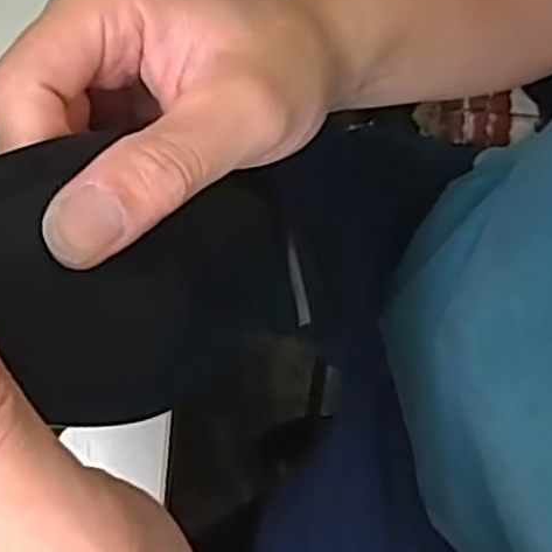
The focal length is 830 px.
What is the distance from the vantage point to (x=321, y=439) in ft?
1.908

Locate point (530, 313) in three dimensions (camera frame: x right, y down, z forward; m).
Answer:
(0.103, 0.014, 0.351)

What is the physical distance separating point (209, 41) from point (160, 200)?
0.182 ft

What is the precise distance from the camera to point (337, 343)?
590 millimetres

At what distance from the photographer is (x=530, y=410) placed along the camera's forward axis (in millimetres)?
360

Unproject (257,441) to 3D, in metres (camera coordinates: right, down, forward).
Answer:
(-0.014, 0.108, 0.572)

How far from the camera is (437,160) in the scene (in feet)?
1.968

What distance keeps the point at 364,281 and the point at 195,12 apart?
37.7 cm

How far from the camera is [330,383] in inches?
23.10

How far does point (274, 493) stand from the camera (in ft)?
1.857

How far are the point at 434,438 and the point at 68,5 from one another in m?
0.317

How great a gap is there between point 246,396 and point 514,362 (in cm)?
24.4

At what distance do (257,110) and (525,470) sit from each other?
21.8 centimetres

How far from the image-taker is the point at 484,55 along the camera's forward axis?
0.364m

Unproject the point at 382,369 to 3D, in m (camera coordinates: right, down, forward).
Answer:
(0.072, 0.062, 0.594)

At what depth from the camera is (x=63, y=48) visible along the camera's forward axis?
0.728 ft

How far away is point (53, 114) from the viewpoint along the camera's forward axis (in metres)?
0.221

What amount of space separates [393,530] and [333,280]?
0.165m
